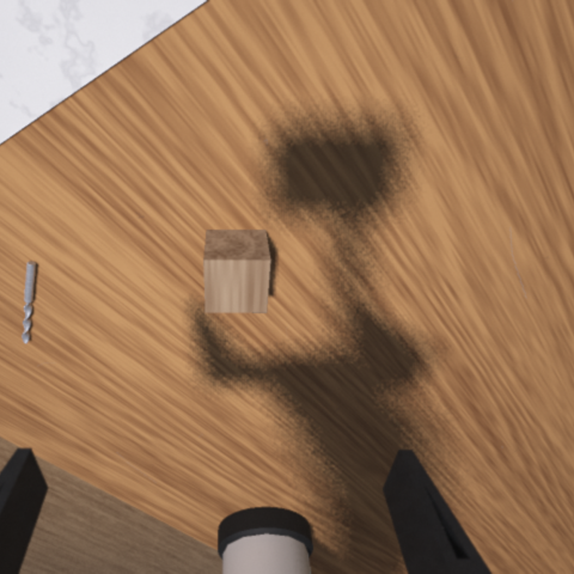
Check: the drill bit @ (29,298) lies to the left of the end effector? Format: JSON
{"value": true}
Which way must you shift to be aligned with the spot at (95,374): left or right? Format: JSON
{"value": "left"}
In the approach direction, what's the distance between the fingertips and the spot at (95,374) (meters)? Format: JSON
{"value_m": 0.134}
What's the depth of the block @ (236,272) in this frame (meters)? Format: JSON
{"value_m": 0.191}
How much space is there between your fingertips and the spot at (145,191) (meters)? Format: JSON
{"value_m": 0.140}
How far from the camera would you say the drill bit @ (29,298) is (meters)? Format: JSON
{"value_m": 0.233}
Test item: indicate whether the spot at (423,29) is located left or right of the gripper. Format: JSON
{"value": "right"}
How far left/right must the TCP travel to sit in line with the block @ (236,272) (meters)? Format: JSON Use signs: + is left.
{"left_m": -0.007}
